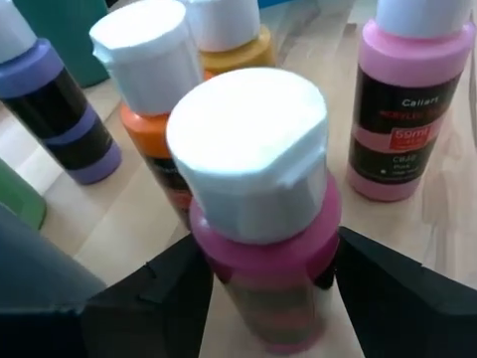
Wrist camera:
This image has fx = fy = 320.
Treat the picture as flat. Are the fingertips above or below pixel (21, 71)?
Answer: below
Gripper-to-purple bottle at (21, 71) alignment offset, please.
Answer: 4.2 inches left / 2.1 inches up
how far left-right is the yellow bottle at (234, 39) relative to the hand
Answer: 0.5 inches left
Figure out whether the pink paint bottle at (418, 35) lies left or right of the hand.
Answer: right
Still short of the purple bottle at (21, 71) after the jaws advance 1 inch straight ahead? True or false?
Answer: true
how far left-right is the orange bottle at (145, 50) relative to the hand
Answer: 1.3 inches left
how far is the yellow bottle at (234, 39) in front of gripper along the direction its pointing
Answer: about 0.7 inches
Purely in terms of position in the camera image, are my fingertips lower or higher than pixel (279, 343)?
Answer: higher
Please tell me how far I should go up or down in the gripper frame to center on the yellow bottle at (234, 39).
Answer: 2.5 inches up
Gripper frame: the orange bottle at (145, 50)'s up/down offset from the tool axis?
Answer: 2.3 inches up
